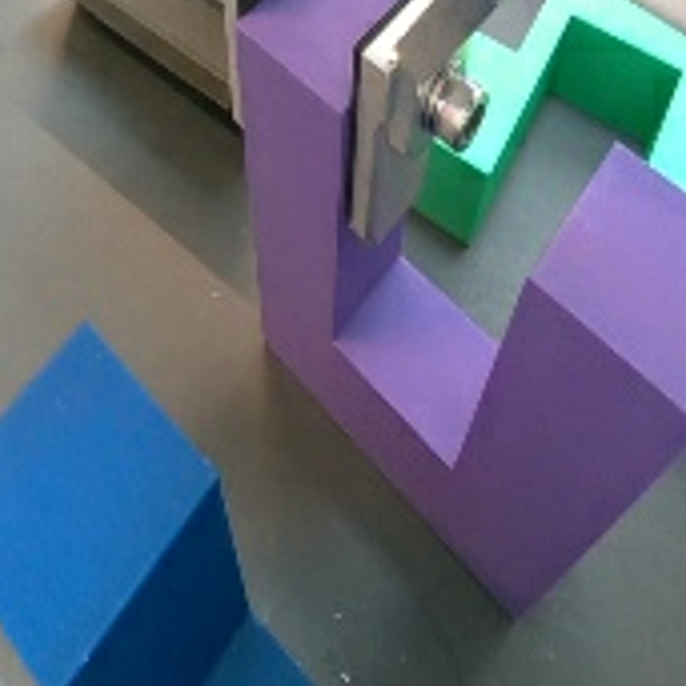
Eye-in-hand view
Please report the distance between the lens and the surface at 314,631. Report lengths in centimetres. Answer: 17.8 centimetres
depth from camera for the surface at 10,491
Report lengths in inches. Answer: 3.4 inches
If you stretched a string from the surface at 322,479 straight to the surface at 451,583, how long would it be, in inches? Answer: 1.7 inches
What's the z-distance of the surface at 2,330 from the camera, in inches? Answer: 8.1 inches
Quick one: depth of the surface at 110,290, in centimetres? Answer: 21.5 centimetres
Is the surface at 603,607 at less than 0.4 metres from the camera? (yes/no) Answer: Yes
